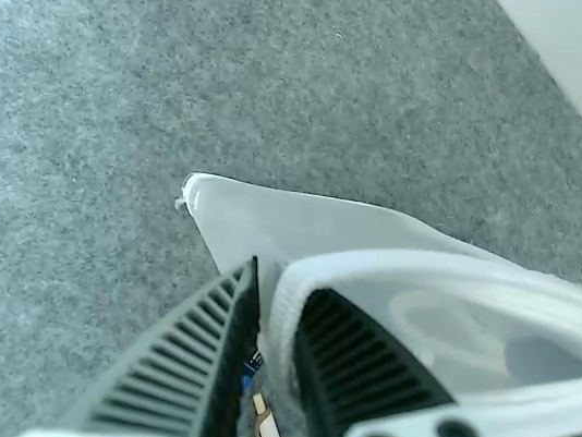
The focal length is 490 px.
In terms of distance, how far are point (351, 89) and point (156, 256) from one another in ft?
0.57

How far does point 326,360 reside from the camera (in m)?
0.10

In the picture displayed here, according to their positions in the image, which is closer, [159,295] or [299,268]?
[299,268]

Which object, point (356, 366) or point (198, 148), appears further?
point (198, 148)

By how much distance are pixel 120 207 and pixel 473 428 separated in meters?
0.25

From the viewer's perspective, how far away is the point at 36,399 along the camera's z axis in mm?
267

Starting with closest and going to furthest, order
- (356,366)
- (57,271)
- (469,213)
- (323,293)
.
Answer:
(356,366), (323,293), (57,271), (469,213)

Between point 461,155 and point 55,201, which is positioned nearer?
point 55,201

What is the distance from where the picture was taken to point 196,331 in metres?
0.11

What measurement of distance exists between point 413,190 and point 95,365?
227mm

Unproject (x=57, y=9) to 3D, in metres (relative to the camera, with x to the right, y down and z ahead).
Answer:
(-0.137, -0.123, 0.297)

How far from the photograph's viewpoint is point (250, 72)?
330 mm

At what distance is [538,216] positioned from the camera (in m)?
0.36

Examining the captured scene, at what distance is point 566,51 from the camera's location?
396mm

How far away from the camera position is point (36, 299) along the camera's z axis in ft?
0.89

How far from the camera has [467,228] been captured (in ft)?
1.14

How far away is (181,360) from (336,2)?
326mm

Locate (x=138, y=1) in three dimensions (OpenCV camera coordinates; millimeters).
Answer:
(-95, -135, 314)

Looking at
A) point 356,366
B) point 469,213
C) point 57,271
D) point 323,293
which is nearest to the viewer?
point 356,366

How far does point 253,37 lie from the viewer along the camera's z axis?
33.5cm

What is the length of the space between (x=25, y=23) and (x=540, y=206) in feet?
1.19

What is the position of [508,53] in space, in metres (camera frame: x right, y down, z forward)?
(0.173, -0.131, 0.387)

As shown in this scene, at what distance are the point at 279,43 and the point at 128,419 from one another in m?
0.30
